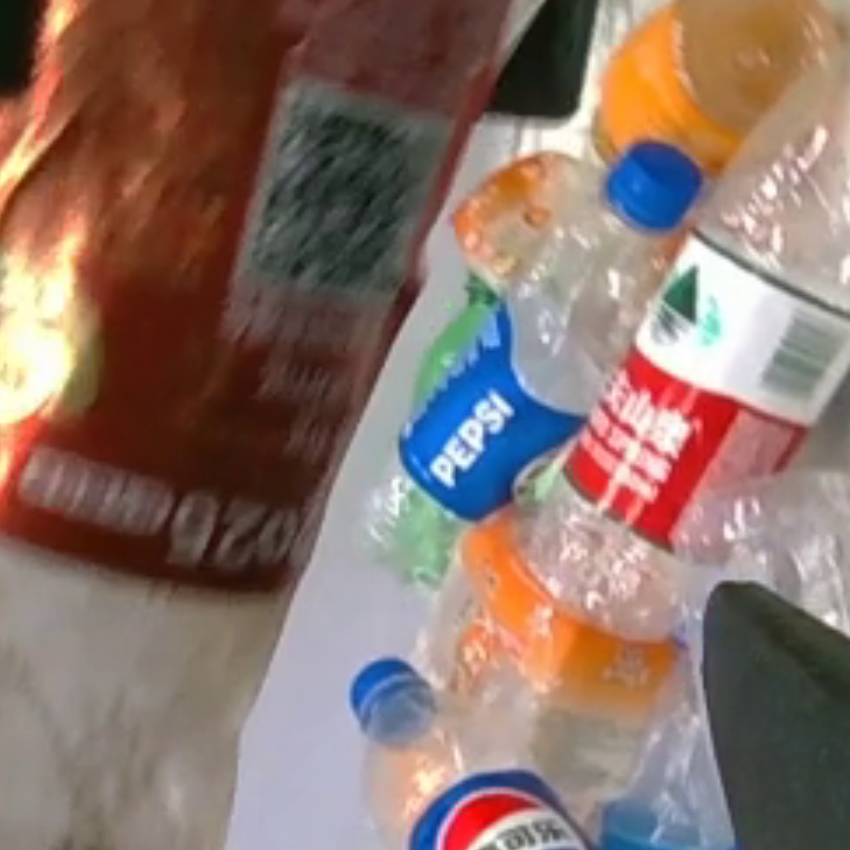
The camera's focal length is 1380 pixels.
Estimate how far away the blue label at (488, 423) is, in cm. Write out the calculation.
Actual size ≈ 5.2 cm
Edges: (442, 379), (536, 468)
Size in pixels = √((536 - 442)² + (468 - 379)²) = 129 px
Depth = focal length × actual size / size in pixels = 1380 × 5.2 / 129 = 55.6 cm
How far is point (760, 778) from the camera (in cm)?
12.9
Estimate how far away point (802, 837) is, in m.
0.116
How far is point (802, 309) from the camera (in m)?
0.404
